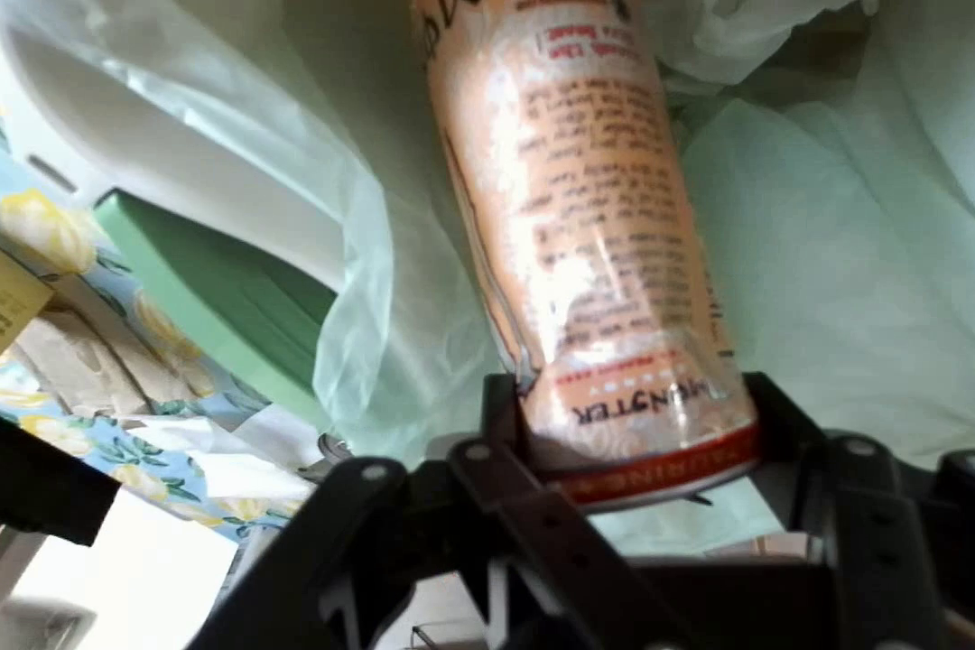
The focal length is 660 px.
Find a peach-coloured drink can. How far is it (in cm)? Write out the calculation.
Pixel: (595, 227)
Edges: (475, 268), (690, 206)
Apparent size = √((690 − 475)² + (268 − 206)²) = 224 px
Physical size ≈ 5.0 cm
Depth = focal length × physical size ÷ apparent size = 660 × 5.0 ÷ 224 = 14.7 cm
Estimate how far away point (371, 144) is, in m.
0.149
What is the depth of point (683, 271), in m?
0.142
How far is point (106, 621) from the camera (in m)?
3.834
